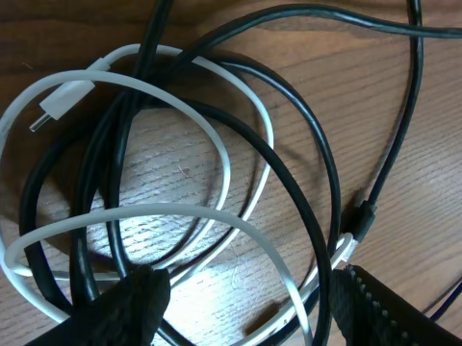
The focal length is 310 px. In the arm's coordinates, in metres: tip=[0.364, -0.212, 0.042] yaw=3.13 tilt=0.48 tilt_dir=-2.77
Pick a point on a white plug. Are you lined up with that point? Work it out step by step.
White plug: at (63, 99)
Spot straight below the gripper: (198, 220)
Error right in the image ≈ -0.045 m
Error up in the image ≈ 0.053 m
Image right, in the arm's axes = (cos(yaw), sin(yaw)) = (cos(3.13), sin(3.13)) = (-1.000, 0.012)
Image up, in the arm's axes = (-sin(yaw), cos(yaw)) = (-0.012, -1.000)
Move = error right × image right + error up × image up = -0.045 × (-1.000, 0.012) + 0.053 × (-0.012, -1.000) = (0.044, -0.054) m
New position = tip + move = (0.364, -0.212) + (0.044, -0.054) = (0.408, -0.266) m
Length of the move = √(0.044² + (-0.054)²) = 0.070 m
Lined up (within 0.02 m)? 0.070 ≥ 0.02, so no
